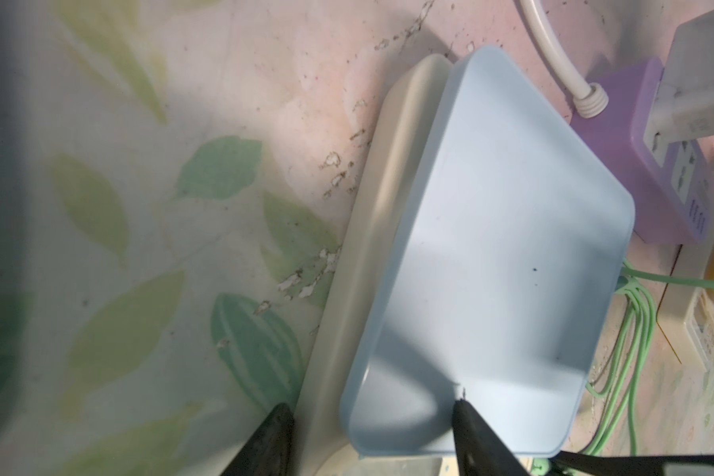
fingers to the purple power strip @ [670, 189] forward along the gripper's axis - 9.9 centimeters.
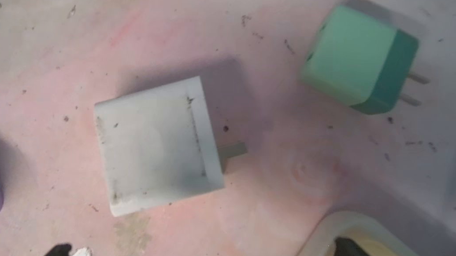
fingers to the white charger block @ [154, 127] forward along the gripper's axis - 6.4 centimeters.
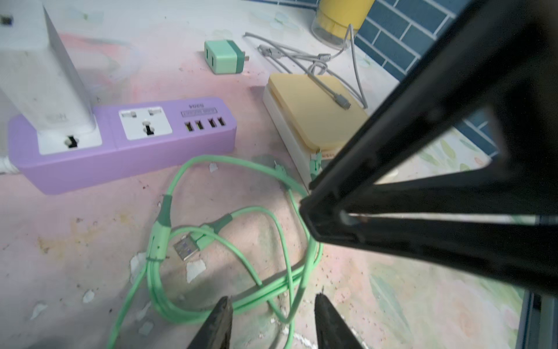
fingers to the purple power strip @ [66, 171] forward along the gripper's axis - 6.4 centimeters.
